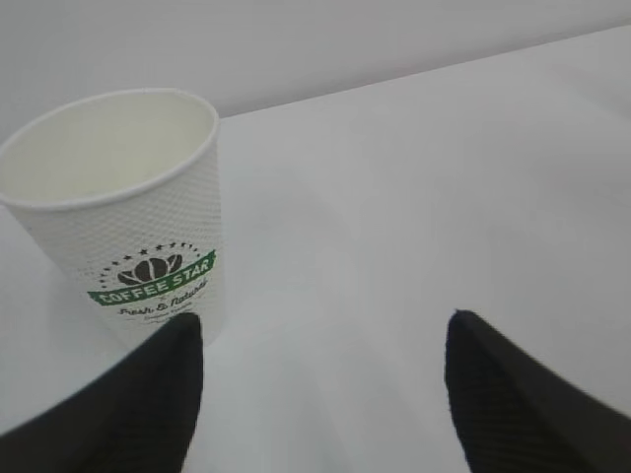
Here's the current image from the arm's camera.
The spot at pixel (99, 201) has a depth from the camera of 18 centimetres.
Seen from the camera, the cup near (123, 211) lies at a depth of 19 centimetres.
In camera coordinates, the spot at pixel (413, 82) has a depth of 57 centimetres.
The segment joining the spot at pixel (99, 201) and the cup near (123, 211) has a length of 1 centimetre.
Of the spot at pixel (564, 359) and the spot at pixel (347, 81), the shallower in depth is the spot at pixel (564, 359).
